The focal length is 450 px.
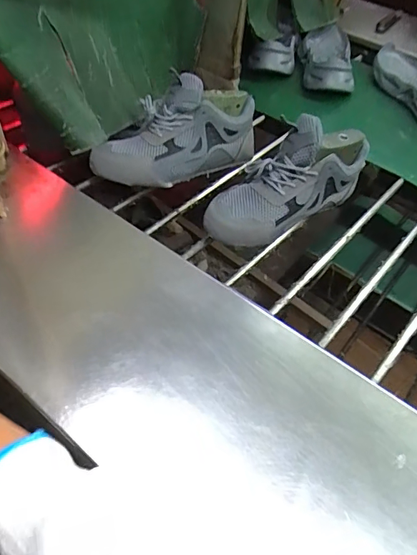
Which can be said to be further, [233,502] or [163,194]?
[163,194]

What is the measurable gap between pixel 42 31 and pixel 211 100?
24.5cm

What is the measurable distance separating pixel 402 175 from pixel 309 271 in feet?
0.98

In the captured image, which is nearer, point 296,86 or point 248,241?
point 248,241

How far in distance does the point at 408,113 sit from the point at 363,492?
784 mm

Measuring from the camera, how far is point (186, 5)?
0.81m

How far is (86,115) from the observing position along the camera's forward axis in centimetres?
63.0

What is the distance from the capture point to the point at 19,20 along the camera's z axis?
558 mm

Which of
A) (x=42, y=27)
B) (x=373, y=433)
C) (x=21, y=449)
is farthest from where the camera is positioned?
(x=42, y=27)

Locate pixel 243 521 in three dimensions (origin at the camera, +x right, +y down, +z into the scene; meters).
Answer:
(0.029, 0.202, 0.369)

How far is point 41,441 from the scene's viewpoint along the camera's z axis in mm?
308

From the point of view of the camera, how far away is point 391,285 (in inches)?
40.07

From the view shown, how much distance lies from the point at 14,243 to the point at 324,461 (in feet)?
1.49

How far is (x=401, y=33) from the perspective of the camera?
1158mm

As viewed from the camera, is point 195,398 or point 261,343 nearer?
point 195,398

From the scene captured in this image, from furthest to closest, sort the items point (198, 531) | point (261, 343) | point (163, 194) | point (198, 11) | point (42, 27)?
point (163, 194) > point (198, 11) > point (42, 27) > point (261, 343) > point (198, 531)

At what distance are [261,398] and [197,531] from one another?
132 millimetres

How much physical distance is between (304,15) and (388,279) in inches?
27.17

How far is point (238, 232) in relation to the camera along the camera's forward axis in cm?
59.8

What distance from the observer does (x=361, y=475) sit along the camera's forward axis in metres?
0.40

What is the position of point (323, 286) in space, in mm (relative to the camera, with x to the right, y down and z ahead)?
(268, 21, 1039)

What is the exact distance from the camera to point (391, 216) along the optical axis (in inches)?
43.97

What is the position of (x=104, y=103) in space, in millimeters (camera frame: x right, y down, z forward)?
(-173, -291, 743)
